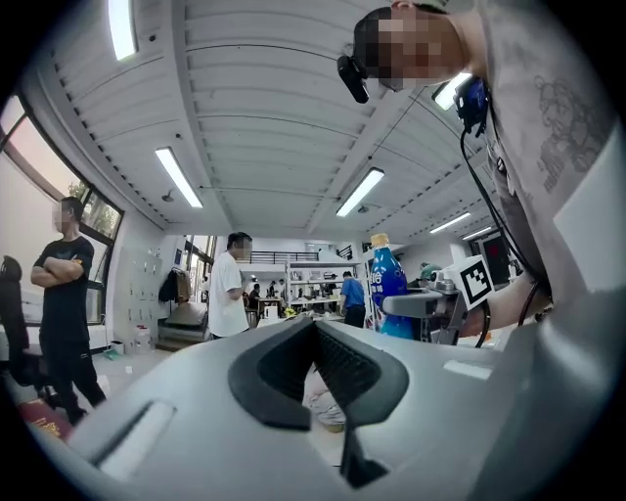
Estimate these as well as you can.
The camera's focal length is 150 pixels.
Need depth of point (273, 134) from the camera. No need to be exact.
Approximately 1.5 m.
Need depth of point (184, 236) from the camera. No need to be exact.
Approximately 4.0 m.
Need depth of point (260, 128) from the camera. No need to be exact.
Approximately 1.4 m.
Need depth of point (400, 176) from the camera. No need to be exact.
Approximately 2.2 m.
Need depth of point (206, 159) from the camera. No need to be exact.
Approximately 1.6 m.
